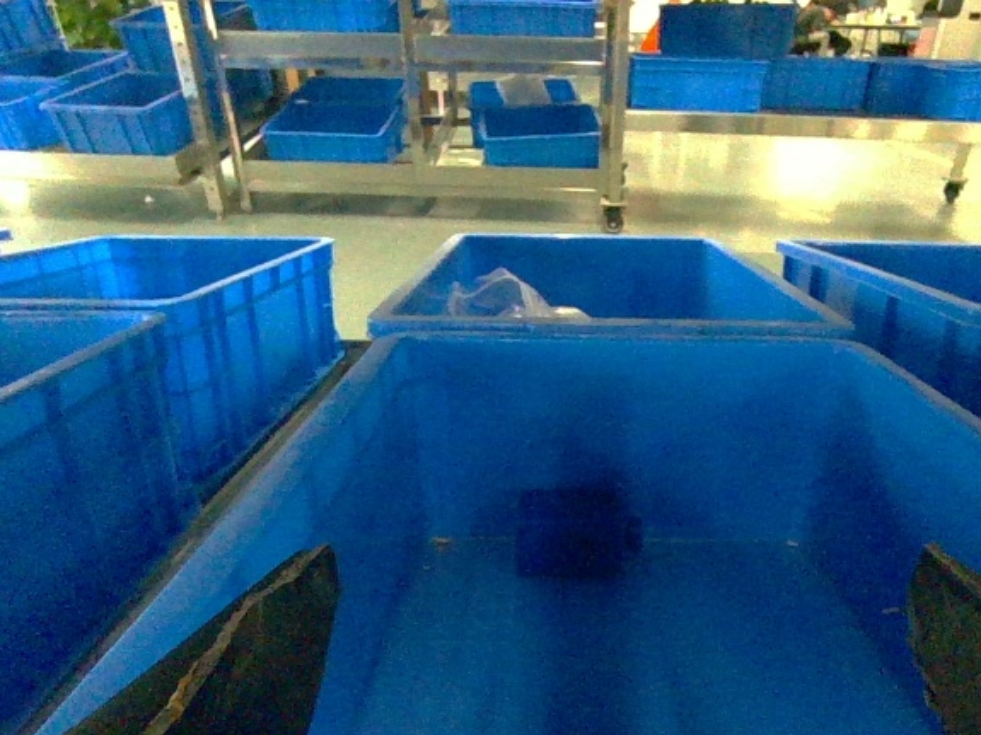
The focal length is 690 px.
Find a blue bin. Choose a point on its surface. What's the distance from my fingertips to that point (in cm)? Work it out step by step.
Where the fingertips would meet: pixel (621, 579), depth: about 10.0 cm
Blue bin: pixel (725, 290), depth: about 79.5 cm
Forward = object depth - fingertip depth = 79.5 - 10.0 = 69.5 cm
Right of the fingertips: about 18.1 cm
Down from the fingertips: about -17.8 cm
Straight-line distance = sqrt(forward^2 + right^2 + down^2) = sqrt(69.5^2 + 18.1^2 + (-17.8)^2) = 74.0 cm
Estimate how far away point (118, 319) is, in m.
0.494
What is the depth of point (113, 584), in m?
0.439
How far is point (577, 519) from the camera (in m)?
0.461
